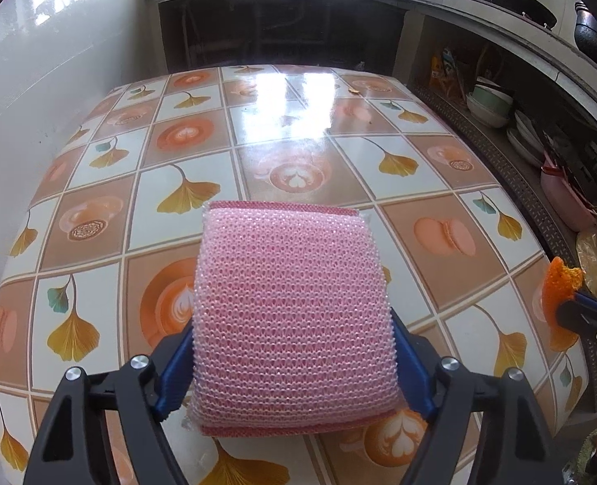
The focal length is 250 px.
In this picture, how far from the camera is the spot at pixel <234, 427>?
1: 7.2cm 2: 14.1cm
1
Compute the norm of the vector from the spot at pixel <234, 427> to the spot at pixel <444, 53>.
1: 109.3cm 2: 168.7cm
1
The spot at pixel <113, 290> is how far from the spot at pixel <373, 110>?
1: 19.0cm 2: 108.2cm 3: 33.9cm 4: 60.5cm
3
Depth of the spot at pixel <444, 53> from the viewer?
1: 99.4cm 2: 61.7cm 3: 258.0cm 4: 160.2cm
2
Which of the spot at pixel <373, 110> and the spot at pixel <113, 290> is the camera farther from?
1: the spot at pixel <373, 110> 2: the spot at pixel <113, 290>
1
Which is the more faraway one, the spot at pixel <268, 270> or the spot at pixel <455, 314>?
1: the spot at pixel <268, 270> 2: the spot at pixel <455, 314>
2
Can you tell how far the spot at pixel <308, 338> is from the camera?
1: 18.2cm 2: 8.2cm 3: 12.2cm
2
